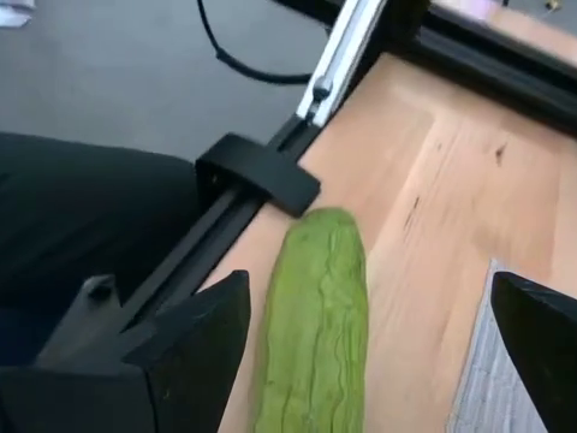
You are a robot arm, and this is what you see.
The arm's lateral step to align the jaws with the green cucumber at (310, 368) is 2.0 centimeters to the left.
